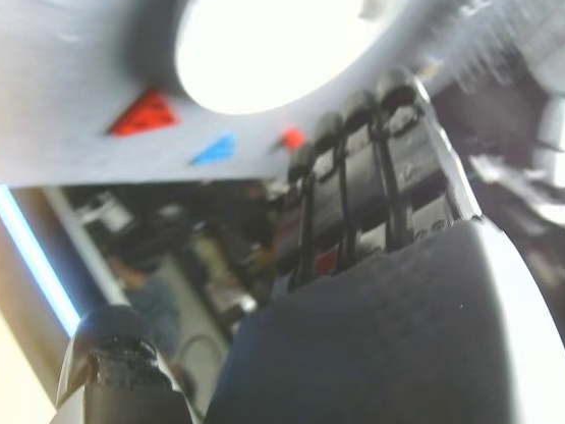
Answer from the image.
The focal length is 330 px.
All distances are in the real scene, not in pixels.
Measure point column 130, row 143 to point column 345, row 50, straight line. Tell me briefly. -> About 8.0in apart.
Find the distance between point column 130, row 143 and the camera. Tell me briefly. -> Close to 11.8in.
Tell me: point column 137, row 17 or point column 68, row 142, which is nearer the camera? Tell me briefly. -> Looks like point column 137, row 17.
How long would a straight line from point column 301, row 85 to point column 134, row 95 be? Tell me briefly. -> The distance is about 5.7in.
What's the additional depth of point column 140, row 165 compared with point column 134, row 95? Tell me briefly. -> Approximately 3.8in.
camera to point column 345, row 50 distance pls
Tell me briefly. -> Estimated at 11.8in.
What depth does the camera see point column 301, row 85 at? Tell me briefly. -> Point column 301, row 85 sits about 12.6in away.
